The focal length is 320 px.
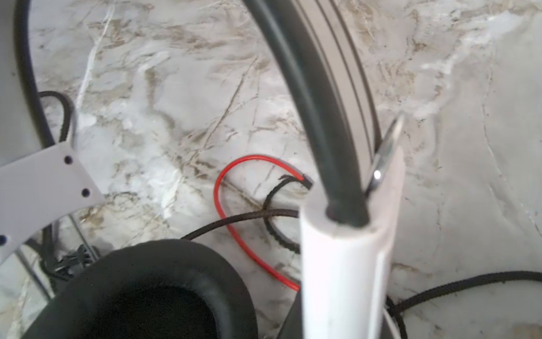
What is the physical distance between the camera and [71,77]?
0.334 m

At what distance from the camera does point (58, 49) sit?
353 mm

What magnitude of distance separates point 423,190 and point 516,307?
0.268 ft

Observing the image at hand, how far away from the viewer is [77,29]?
0.358 metres

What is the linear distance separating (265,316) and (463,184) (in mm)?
153

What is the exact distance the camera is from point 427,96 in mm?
239

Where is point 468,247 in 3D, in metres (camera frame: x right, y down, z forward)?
(0.128, 0.047, 0.197)

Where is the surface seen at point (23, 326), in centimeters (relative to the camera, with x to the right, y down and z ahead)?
(-15.0, 8.8, 25.6)

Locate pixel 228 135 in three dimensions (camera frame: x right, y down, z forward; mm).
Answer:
(-32, -27, 271)

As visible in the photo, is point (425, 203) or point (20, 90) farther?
point (425, 203)

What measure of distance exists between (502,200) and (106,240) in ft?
0.904

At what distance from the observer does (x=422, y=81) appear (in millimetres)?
245

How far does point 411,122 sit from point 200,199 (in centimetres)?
16.7

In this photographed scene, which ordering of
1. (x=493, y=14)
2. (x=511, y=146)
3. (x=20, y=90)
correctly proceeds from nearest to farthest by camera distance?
(x=20, y=90) → (x=511, y=146) → (x=493, y=14)

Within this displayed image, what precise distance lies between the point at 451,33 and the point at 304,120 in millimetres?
274

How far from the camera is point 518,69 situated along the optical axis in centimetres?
22.7

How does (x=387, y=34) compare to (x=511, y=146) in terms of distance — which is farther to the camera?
(x=387, y=34)

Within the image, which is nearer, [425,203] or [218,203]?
[425,203]

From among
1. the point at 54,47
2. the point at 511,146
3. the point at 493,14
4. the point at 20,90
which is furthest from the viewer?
the point at 54,47

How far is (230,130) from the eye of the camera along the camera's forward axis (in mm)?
272

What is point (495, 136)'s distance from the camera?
0.215 meters

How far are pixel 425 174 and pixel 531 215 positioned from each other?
0.072m

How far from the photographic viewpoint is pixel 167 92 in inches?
11.88
